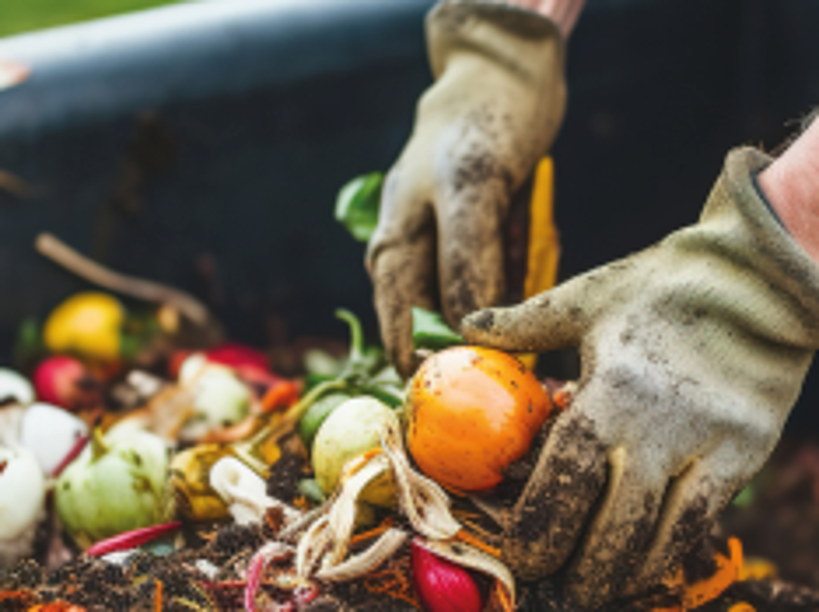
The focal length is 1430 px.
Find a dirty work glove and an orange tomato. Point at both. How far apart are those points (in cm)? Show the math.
Dirty work glove: at (670, 386), depth: about 57.7 cm
Orange tomato: at (474, 417), depth: about 57.8 cm
Gap across the image: about 8.0 cm
Depth gap = 57.8 - 57.7 = 0.1 cm
Straight-line distance = sqrt(gap across the image^2 + depth gap^2) = sqrt(8.0^2 + 0.1^2) = 8.0 cm
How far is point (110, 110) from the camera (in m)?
0.789
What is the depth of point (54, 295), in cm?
81.8
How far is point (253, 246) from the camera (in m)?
0.867
